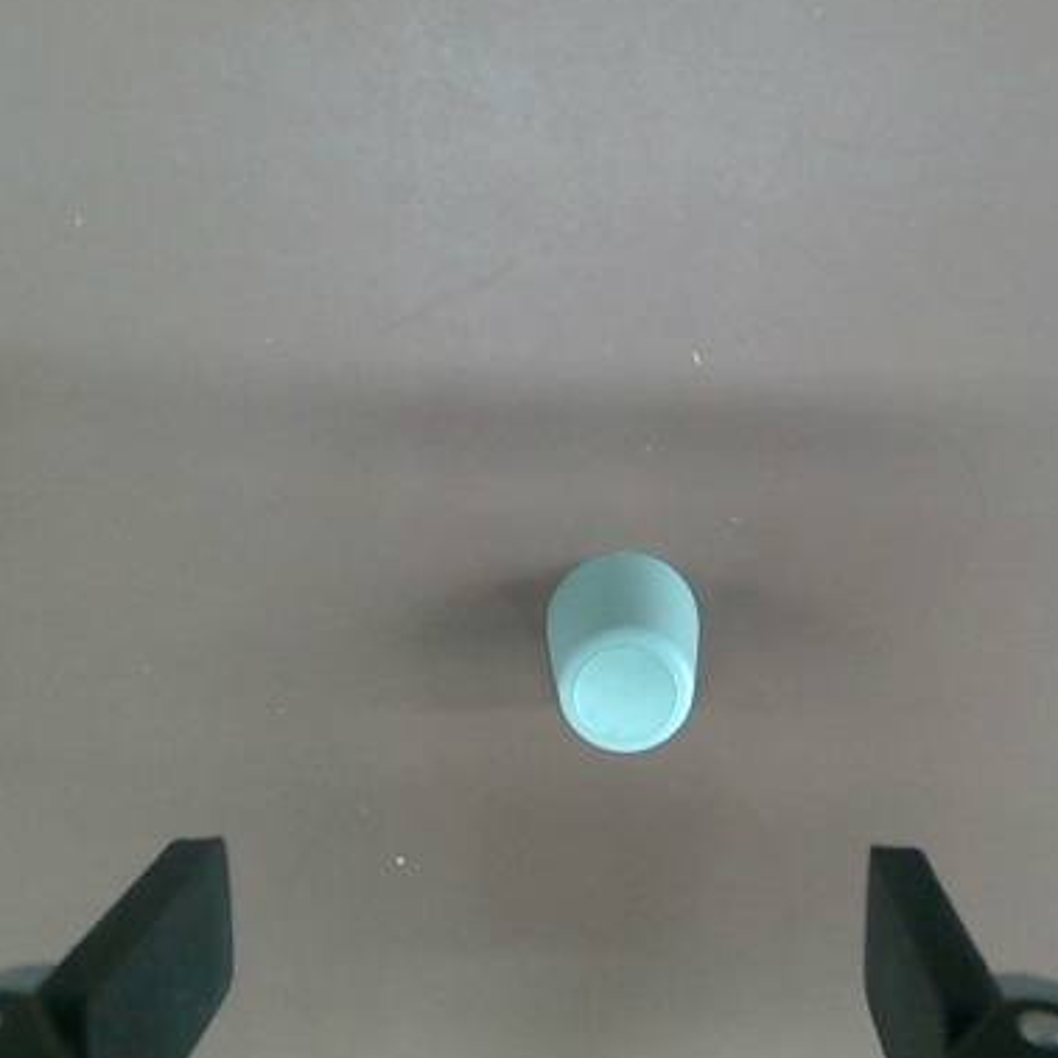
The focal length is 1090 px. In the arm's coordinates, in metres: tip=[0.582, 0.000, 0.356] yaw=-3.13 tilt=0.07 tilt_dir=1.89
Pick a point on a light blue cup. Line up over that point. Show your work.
Light blue cup: pixel (619, 611)
Spot straight below the gripper: (585, 468)
Offset right in the image ≈ 0.014 m
Offset up in the image ≈ -0.051 m
Image right, in the arm's axes = (cos(yaw), sin(yaw)) = (cos(-3.13), sin(-3.13)) = (-1.000, -0.012)
Image up, in the arm's axes = (-sin(yaw), cos(yaw)) = (0.012, -1.000)
Move = offset right * image right + offset up * image up = 0.014 * (-1.000, -0.012) + (-0.051) * (0.012, -1.000) = (-0.015, 0.051) m
New position = tip + move = (0.582, 0.000) + (-0.015, 0.051) = (0.567, 0.051) m
Length of the move = sqrt((-0.015)^2 + 0.051^2) = 0.053 m
Lined up before moving (within 0.02 m)? 0.053 >= 0.02, so no
